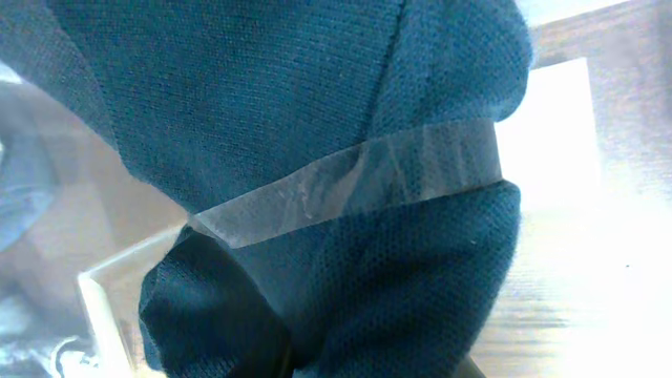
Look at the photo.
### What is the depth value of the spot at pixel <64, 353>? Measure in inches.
Approximately 12.0 in.

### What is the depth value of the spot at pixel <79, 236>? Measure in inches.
Approximately 11.5 in.

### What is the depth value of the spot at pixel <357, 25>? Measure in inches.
Approximately 3.9 in.

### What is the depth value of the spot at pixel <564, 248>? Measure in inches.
Approximately 7.4 in.

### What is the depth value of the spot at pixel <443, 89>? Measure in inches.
Approximately 3.7 in.

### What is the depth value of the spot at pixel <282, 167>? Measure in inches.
Approximately 4.3 in.

